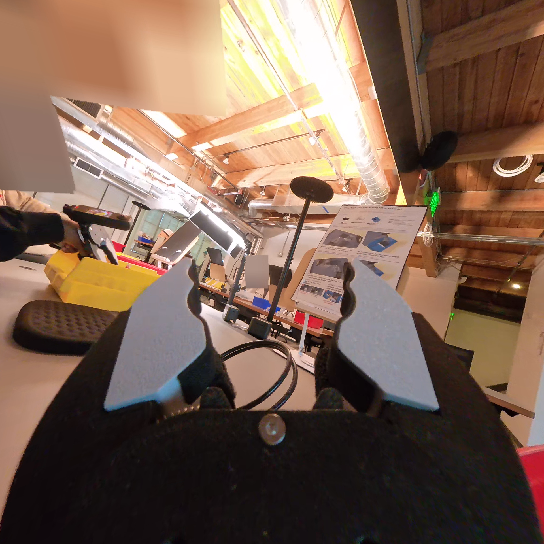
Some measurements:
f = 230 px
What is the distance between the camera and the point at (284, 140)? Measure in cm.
It's about 386.8 centimeters away.
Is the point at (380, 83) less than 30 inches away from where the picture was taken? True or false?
False
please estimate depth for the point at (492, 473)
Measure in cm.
It's roughly 4.7 centimeters from the lens.
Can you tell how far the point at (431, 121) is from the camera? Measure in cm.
272.0 centimeters.
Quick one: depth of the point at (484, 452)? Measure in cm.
5.0 centimeters.
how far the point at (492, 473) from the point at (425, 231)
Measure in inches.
Looks like 180.0 inches.
